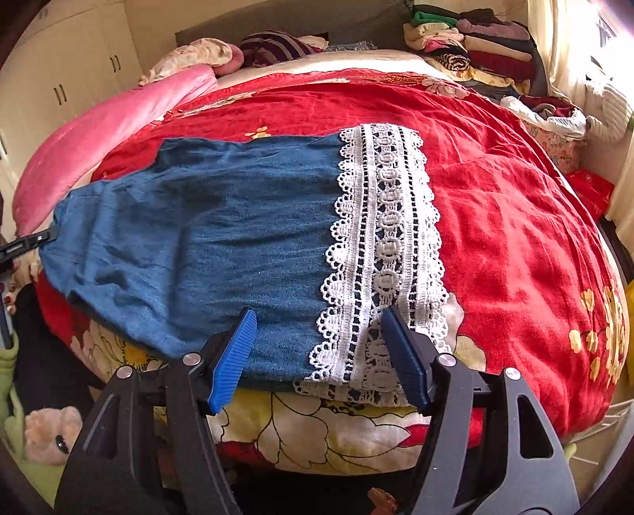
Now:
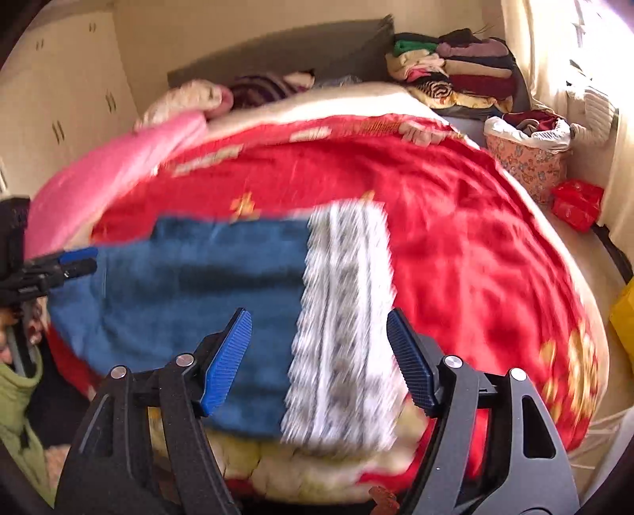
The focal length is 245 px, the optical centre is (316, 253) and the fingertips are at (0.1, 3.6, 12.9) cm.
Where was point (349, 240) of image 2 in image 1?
[387, 152]
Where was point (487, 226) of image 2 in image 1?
[519, 171]
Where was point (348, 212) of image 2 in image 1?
[384, 128]
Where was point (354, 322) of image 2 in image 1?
[398, 235]
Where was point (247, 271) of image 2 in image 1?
[267, 183]
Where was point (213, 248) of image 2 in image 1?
[225, 166]
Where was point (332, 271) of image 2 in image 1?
[370, 179]
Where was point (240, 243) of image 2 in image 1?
[258, 159]
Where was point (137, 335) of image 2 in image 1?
[134, 263]
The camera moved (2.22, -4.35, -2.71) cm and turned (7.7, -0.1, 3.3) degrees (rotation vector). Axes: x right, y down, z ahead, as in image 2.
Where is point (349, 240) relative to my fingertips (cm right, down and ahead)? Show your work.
Match in image 1: (387, 152)
Lens distortion: too large to triangulate
Estimated depth: about 20.6 cm
Right of the camera = (x - centre x) * depth / focal length = (349 - 316) * 20.6 / 245 = 2.8 cm
Down from the camera = (y - centre y) * depth / focal length = (240 - 253) * 20.6 / 245 = -1.1 cm
From the fingertips = (right, down, depth) - fingertips = (2.8, -1.1, 20.6) - (0.1, 3.6, 12.9) = (2.7, -4.7, 7.7) cm
Between the fingers? no
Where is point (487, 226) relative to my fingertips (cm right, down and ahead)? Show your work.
Match in image 1: (519, 171)
Lens distortion: too large to triangulate
Estimated depth: about 21.3 cm
Right of the camera: about 18.2 cm
Down from the camera: about -2.9 cm
From the fingertips = (right, down, depth) - fingertips = (18.2, -2.9, 21.3) - (0.1, 3.6, 12.9) = (18.1, -6.5, 8.4) cm
Between the fingers? no
